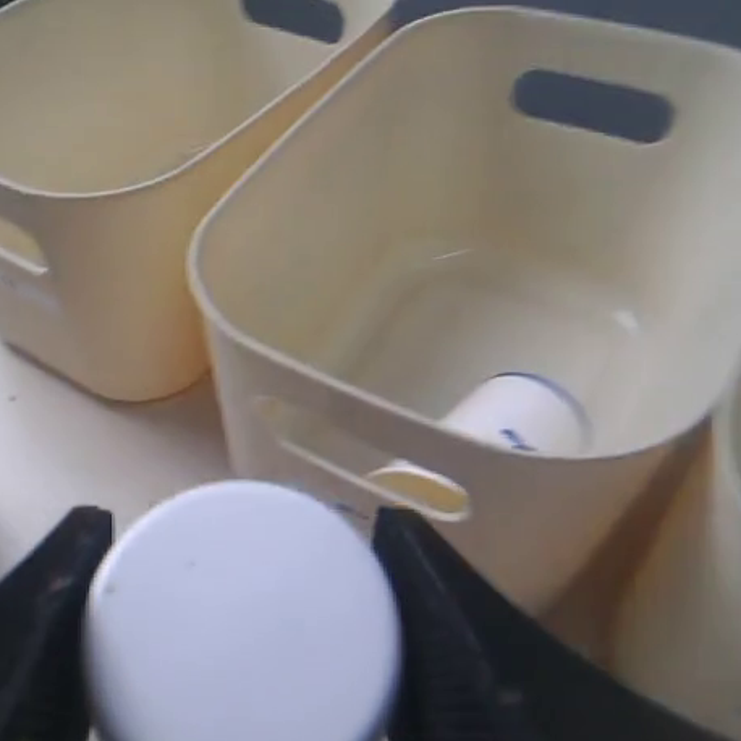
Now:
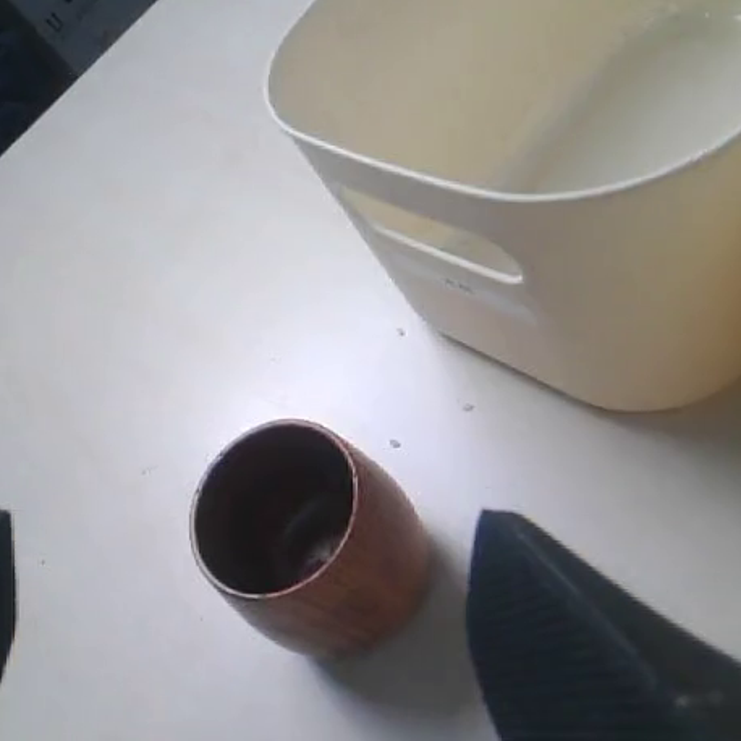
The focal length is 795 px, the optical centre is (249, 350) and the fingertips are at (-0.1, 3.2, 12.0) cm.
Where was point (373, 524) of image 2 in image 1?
out of view
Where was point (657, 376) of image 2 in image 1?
[135, 367]
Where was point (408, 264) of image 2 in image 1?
out of view
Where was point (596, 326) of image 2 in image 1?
[94, 314]
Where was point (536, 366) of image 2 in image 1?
[62, 360]
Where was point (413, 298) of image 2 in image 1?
out of view
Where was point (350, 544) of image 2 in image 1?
out of view
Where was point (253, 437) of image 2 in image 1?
out of view
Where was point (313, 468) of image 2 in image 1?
out of view
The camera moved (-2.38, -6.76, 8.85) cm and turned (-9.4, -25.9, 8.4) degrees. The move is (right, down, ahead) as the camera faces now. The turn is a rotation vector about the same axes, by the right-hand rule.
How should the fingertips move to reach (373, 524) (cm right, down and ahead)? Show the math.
In image 1: out of view, so can't triangulate
Estimated depth ≈ 26.4 cm
Right of the camera = (x - centre x) * depth / focal length = (373 - 249) * 26.4 / 795 = 4.1 cm
Down from the camera = (y - centre y) * depth / focal length = (524 - 350) * 26.4 / 795 = 5.8 cm
Offset = (right, down, depth) - fingertips = (4.1, 5.8, 26.4) - (-0.1, 3.2, 12.0) = (4.2, 2.6, 14.4) cm
Between the fingers? no
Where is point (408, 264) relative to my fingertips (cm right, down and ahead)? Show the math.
In image 1: out of view, so can't triangulate
Estimated depth ≈ 31.5 cm
Right of the camera = (x - centre x) * depth / focal length = (408 - 249) * 31.5 / 795 = 6.3 cm
Down from the camera = (y - centre y) * depth / focal length = (264 - 350) * 31.5 / 795 = -3.4 cm
Offset = (right, down, depth) - fingertips = (6.3, -3.4, 31.5) - (-0.1, 3.2, 12.0) = (6.4, -6.6, 19.5) cm
Between the fingers? no
